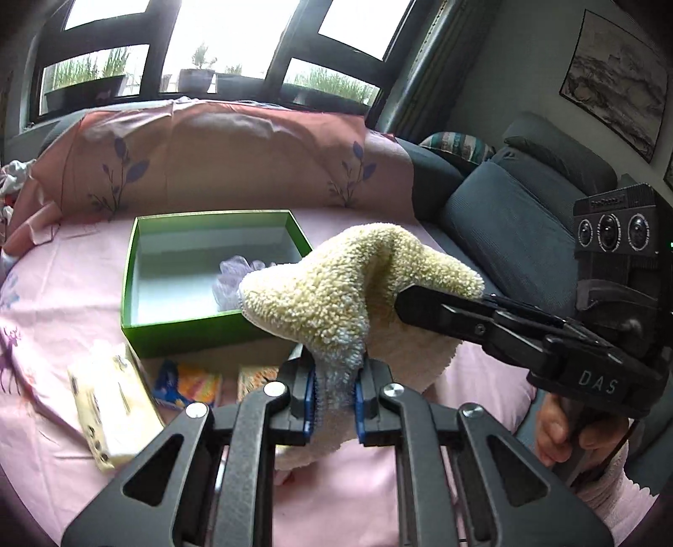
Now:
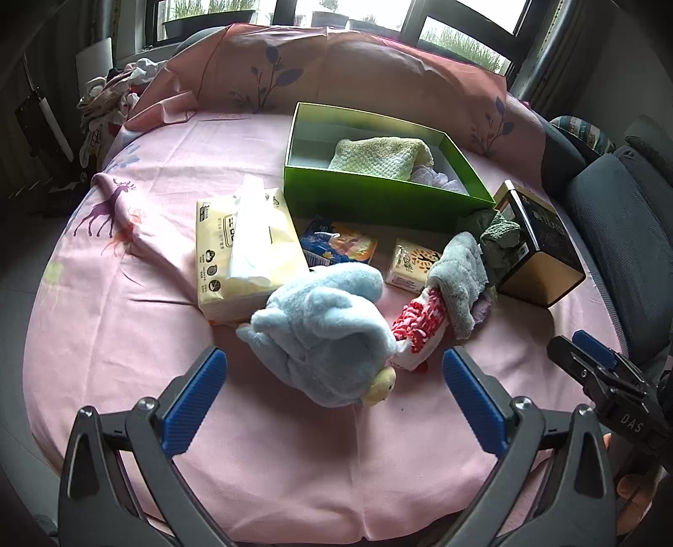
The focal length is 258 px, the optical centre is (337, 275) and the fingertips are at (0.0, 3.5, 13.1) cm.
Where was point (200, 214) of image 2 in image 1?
[72, 387]
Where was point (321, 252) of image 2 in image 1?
[173, 401]
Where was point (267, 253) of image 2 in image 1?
[127, 426]
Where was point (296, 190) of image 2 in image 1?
[139, 340]
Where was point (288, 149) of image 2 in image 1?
[123, 298]
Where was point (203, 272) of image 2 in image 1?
[92, 446]
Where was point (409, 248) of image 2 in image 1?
[252, 373]
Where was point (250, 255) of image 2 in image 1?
[115, 432]
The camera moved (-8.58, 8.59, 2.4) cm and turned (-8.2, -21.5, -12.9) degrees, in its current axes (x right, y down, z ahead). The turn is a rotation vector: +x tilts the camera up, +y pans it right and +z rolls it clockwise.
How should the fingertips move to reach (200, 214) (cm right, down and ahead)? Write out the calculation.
In image 1: (72, 387)
Lens distortion: too large to triangulate
Depth by eye ≈ 20.8 cm
Right of the camera ≈ -12.5 cm
Down from the camera ≈ -5.6 cm
From the fingertips = (right, down, depth) − fingertips = (-12.5, -5.6, 20.8) − (0.0, 3.5, 13.1) = (-12.5, -9.1, 7.7) cm
Between the fingers? no
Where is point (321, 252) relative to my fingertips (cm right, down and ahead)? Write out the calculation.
In image 1: (173, 401)
Lens distortion: too large to triangulate
Depth by eye ≈ 24.5 cm
Right of the camera = (x − centre x) × depth / focal length = (321 − 337) × 24.5 / 258 = -1.5 cm
Down from the camera = (y − centre y) × depth / focal length = (252 − 275) × 24.5 / 258 = -2.2 cm
From the fingertips = (right, down, depth) − fingertips = (-1.5, -2.2, 24.5) − (0.0, 3.5, 13.1) = (-1.5, -5.7, 11.4) cm
Between the fingers? no
